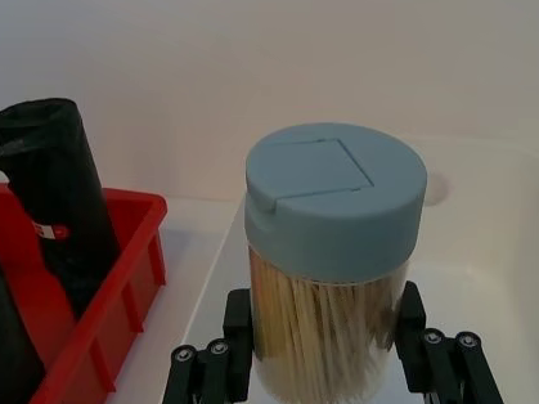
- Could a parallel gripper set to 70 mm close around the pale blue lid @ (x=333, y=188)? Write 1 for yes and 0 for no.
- 1
